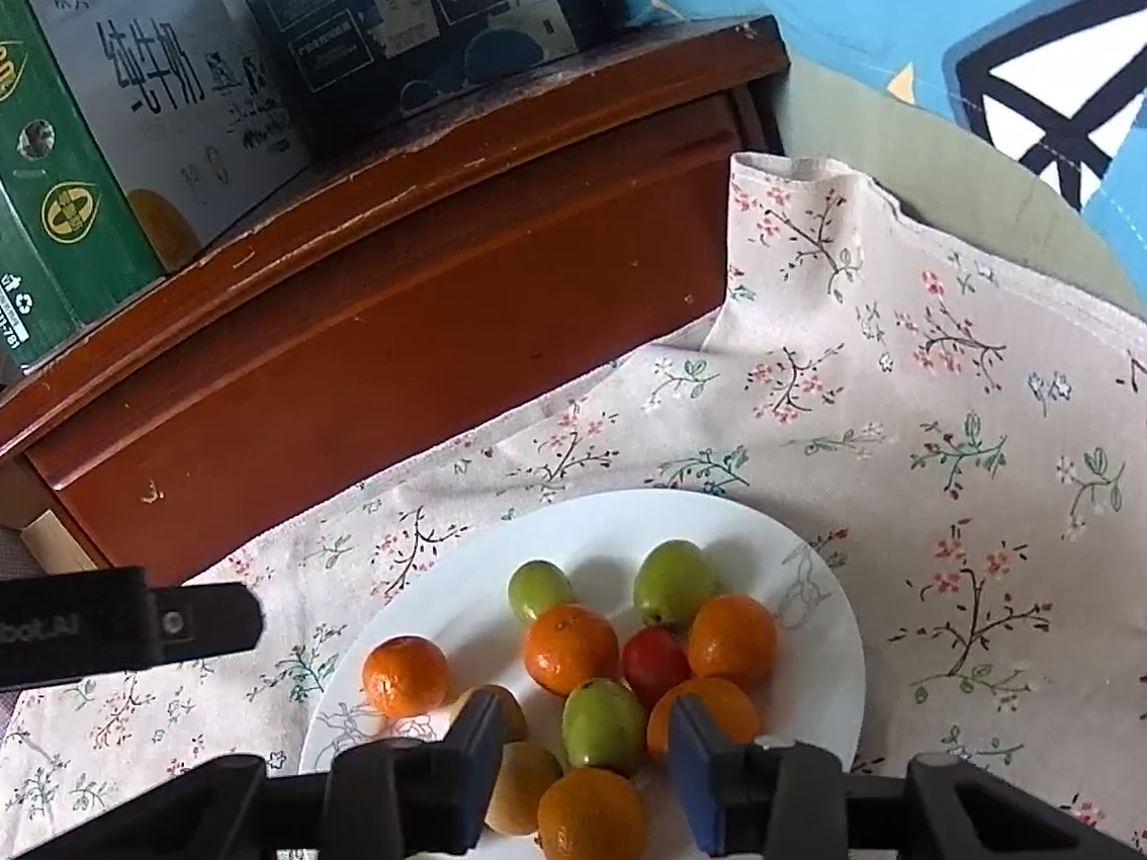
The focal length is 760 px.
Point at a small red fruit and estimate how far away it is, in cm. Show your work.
Pixel: (652, 658)
Edges: (627, 683), (679, 642)
Size in the image = √((679 - 627)² + (683 - 642)²) = 66 px
Physical size ≈ 2.2 cm
Distance = focal length · physical size / size in the image = 760 · 2.2 / 66 = 25.3 cm
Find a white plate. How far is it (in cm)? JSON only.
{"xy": [597, 539], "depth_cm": 31.2}
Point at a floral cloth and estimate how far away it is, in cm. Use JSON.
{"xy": [1120, 580], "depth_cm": 20.3}
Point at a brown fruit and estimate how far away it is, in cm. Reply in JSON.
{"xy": [529, 768], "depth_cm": 22.1}
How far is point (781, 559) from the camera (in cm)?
26.2
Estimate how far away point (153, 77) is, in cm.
31.8
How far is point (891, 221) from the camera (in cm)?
25.9
